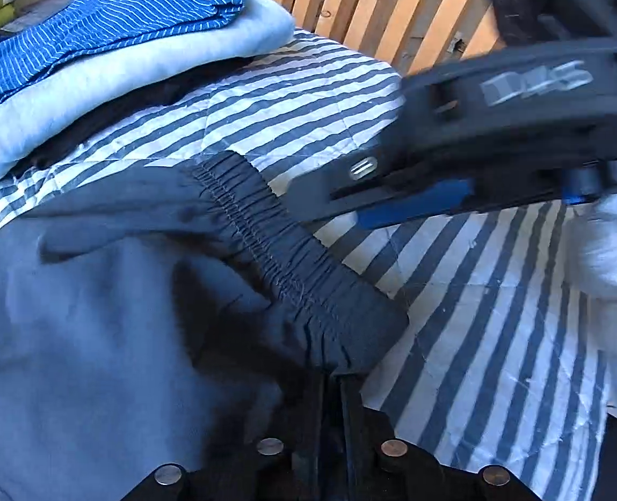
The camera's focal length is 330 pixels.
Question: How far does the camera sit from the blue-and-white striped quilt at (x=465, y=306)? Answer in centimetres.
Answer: 18.4 cm

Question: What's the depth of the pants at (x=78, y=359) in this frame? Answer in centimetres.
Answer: 10.6 cm

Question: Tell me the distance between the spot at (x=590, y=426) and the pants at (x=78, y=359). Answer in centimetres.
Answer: 29.8 cm

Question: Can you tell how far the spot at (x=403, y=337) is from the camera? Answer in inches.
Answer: 6.4 in

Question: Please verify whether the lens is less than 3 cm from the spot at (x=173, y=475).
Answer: no

